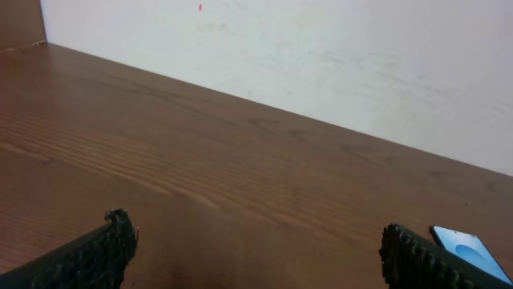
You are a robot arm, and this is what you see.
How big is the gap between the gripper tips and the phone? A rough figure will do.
404 mm
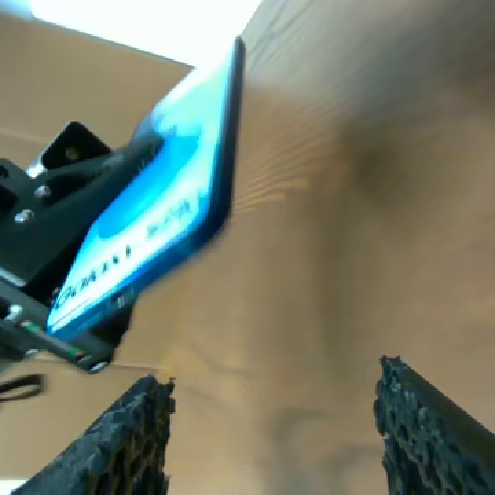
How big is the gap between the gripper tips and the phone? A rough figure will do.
58 mm
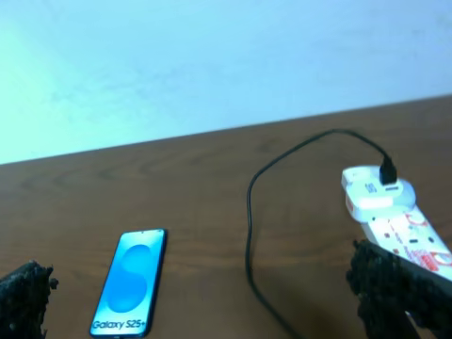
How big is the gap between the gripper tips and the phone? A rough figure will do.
320 mm
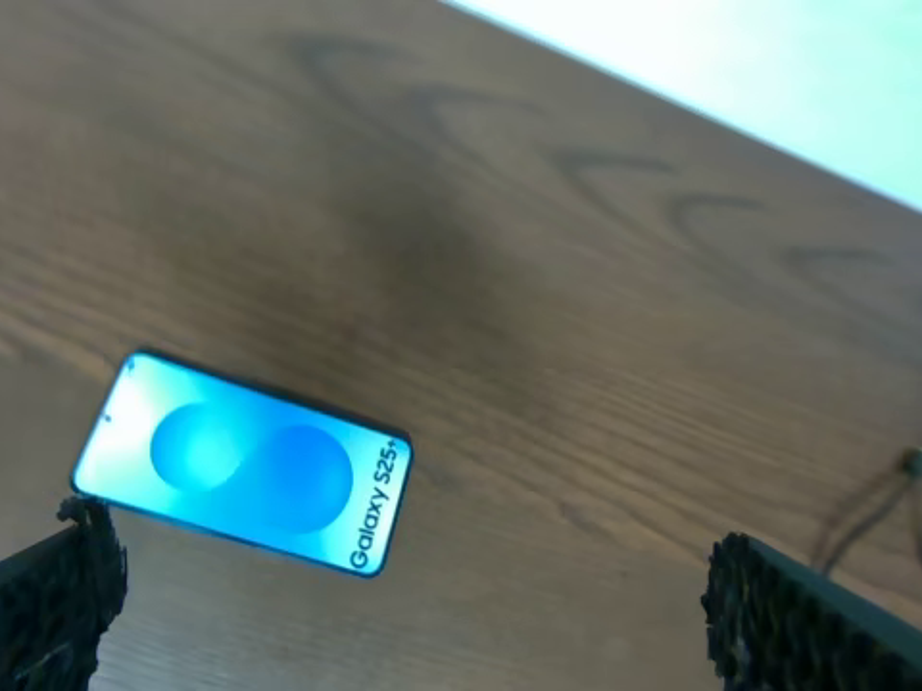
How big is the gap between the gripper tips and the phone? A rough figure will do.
237 mm
